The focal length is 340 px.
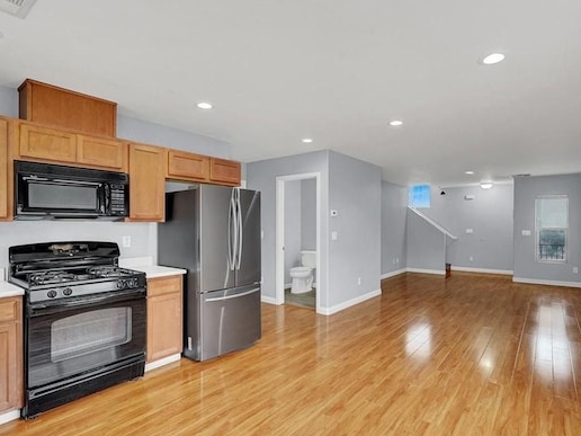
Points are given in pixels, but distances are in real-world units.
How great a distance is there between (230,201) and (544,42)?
295 centimetres

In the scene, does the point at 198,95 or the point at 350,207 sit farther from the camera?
the point at 350,207

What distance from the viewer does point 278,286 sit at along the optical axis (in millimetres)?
5719

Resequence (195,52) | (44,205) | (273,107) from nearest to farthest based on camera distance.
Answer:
(195,52)
(44,205)
(273,107)

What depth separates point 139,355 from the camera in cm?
306

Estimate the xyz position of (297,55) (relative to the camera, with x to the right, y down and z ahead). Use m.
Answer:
(0.06, -1.10, 2.30)

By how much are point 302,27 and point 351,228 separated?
3969 mm

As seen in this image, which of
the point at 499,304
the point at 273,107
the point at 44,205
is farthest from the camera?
the point at 499,304

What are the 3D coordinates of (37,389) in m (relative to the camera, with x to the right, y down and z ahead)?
(-1.80, 1.23, 2.53)

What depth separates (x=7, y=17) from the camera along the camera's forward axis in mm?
2038

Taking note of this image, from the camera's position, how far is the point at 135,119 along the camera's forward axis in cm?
379

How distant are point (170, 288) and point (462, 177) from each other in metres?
6.90

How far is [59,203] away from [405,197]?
856cm

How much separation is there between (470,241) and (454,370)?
715 cm

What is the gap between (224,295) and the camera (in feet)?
11.8

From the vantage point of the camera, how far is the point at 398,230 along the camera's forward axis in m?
9.08

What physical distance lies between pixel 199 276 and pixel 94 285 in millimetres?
917

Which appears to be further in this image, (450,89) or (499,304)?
(499,304)

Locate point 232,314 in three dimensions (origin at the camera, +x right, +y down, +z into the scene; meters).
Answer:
(-0.61, 1.04, 3.65)

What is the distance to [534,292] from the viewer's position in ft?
21.1

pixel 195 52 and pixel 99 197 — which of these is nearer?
pixel 195 52

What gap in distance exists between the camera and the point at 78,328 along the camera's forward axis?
277 cm

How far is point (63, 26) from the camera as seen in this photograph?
2.09m
